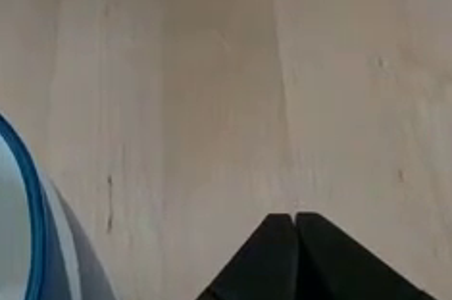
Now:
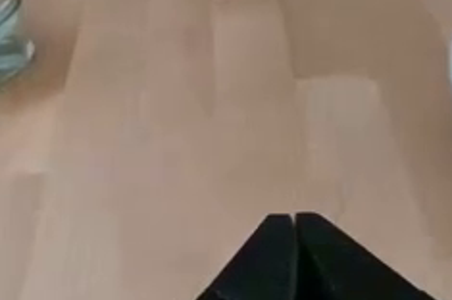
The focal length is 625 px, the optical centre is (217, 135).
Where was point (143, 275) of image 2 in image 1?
[188, 38]
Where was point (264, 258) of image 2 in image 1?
on the gripper
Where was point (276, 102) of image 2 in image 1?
out of view
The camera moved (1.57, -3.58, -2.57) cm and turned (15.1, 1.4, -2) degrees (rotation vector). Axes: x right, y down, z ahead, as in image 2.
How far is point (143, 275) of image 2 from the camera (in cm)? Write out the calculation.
In image 1: (188, 38)
Lens distortion: small
Corrected for the turn = (188, 38) rotated by (-15.1, -1.4, 2) degrees = (173, 202)
Shift in y = 202 - 275 = -73 px
Pixels from centre = 202 - 135 = 67 px
Depth = (focal length * move down - pixels from centre * move ahead) / shift = (625 * (-3.58) - 67 * (-2.57)) / (-73) = (-2237.5 - (-172.19)) / (-73) = -2065.31 / (-73) = 28.3 cm
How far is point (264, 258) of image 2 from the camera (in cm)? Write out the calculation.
In image 1: it moves with the camera, so can't triangulate
Depth ~ 8.5 cm
